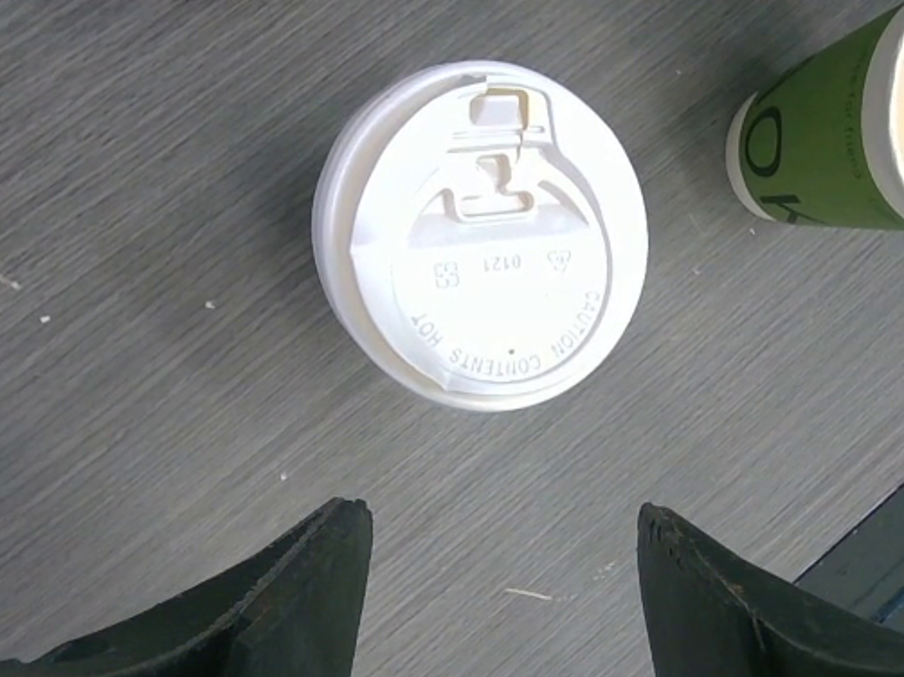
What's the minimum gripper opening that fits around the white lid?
3.5 inches
